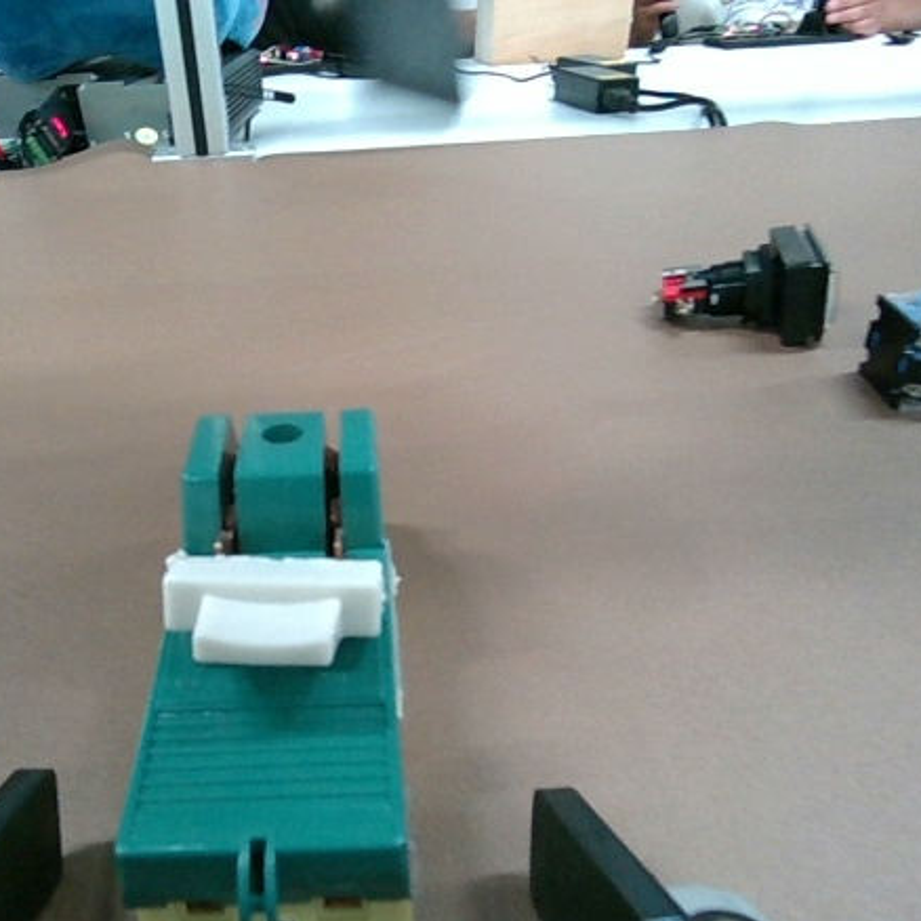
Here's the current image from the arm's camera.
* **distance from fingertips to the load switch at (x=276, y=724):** 4 cm
